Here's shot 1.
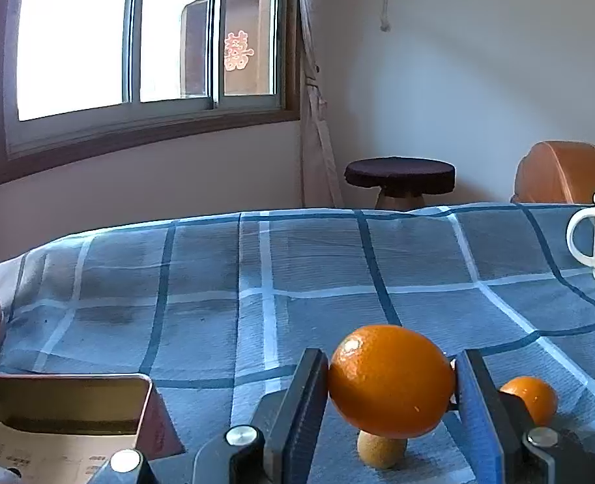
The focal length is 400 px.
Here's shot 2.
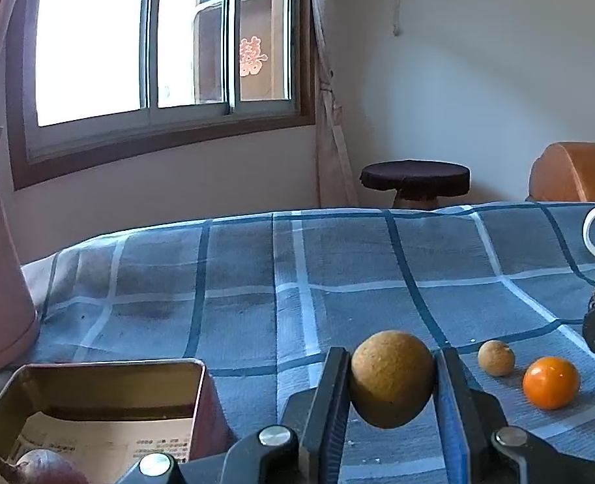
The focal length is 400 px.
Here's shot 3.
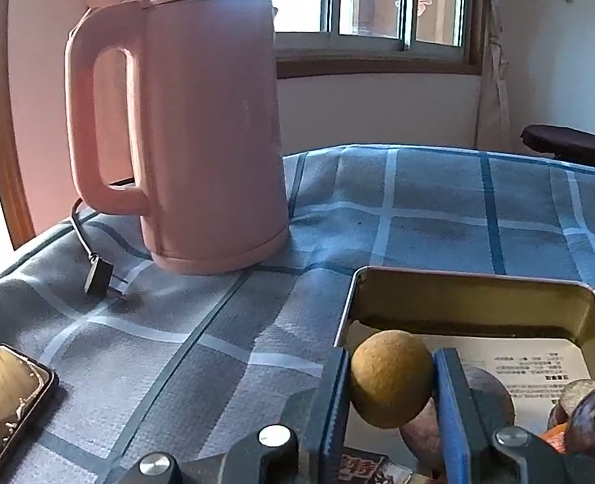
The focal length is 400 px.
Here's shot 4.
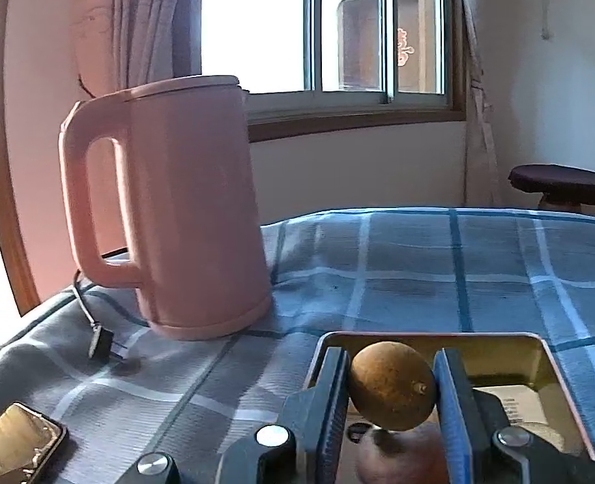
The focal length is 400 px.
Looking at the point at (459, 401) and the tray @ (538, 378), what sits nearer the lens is the point at (459, 401).
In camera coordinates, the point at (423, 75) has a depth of 214.4 centimeters.
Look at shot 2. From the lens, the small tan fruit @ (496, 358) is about 24.0 centimeters away.
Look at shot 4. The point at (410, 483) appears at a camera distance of 15.4 centimeters.
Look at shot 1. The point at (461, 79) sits 218.8 centimeters from the camera.
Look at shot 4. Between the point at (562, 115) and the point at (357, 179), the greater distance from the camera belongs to the point at (562, 115).
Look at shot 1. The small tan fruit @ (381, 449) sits 17.9 centimeters from the camera.
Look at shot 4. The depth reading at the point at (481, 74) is 220.0 centimeters.
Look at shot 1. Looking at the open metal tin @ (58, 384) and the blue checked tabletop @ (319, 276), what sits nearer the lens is the open metal tin.
